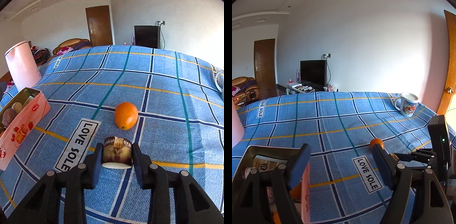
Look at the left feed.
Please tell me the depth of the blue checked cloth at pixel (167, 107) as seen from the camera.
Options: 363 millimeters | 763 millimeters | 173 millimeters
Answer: 173 millimeters
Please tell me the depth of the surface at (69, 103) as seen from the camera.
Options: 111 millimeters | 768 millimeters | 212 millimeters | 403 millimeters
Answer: 212 millimeters
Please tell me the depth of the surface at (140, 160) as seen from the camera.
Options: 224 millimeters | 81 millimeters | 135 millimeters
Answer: 81 millimeters
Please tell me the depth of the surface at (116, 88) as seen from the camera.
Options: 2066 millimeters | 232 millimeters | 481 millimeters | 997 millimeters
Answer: 232 millimeters
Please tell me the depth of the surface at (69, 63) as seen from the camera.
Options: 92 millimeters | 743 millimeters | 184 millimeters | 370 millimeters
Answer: 370 millimeters
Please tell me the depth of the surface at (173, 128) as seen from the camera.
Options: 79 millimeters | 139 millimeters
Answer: 139 millimeters
